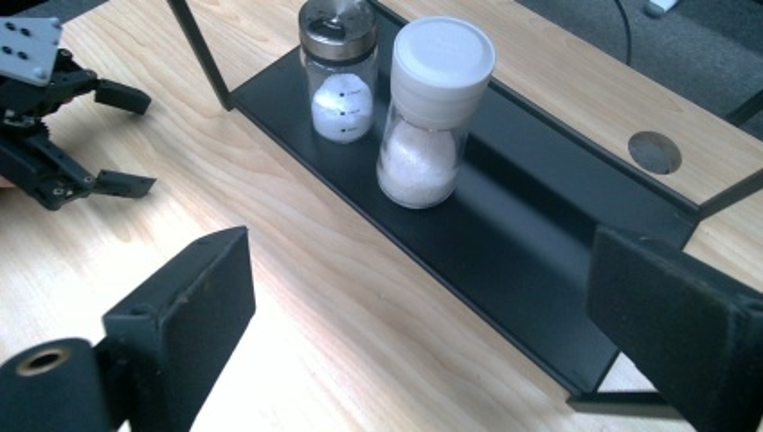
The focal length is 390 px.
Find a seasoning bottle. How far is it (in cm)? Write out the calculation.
Location: (337, 22)
Opposite edges: (306, 73), (377, 69)
Apparent span = √((377 - 306)² + (73 - 69)²) = 71 px
True span ≈ 5.5 cm
Distance from the camera = focal length · true span / apparent span = 390 · 5.5 / 71 = 30.2 cm
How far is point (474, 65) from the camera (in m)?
0.221
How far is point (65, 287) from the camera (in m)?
0.309
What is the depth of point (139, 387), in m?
0.060
